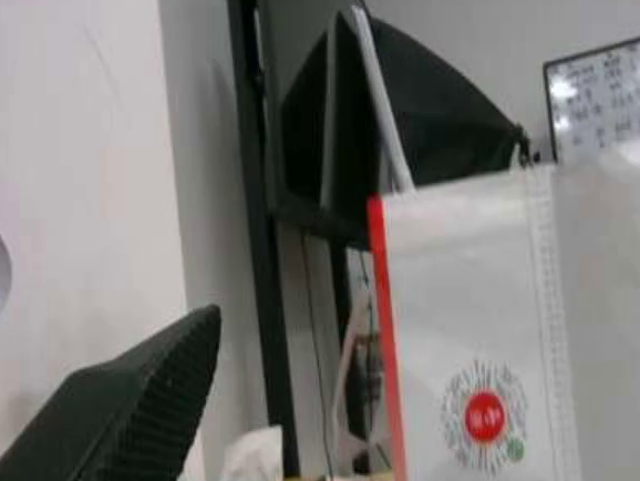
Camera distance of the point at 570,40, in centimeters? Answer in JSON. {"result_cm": 253.9}
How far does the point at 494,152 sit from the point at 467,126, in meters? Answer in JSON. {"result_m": 0.089}
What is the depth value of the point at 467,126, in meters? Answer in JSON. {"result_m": 1.395}
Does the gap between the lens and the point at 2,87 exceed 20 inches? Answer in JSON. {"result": true}
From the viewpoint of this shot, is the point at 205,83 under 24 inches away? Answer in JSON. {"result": false}
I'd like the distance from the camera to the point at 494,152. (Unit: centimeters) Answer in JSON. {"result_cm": 140.4}
